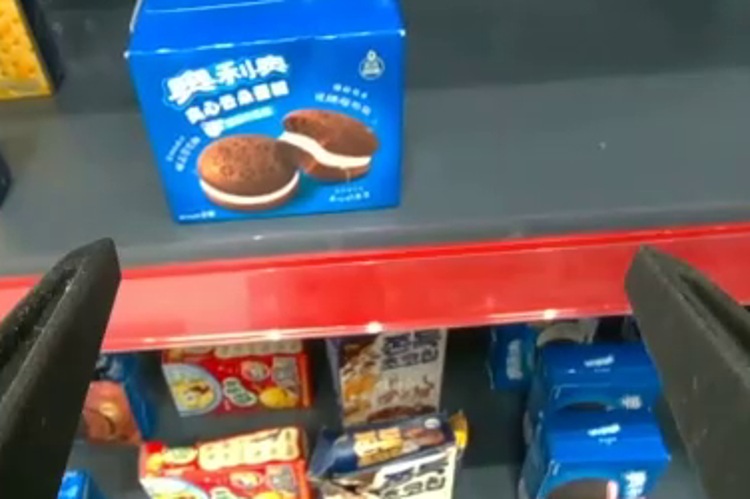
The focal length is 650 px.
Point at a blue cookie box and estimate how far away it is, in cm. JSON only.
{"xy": [270, 40], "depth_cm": 23.7}
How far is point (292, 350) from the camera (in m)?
0.63
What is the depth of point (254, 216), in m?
0.29
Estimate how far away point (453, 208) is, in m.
0.29
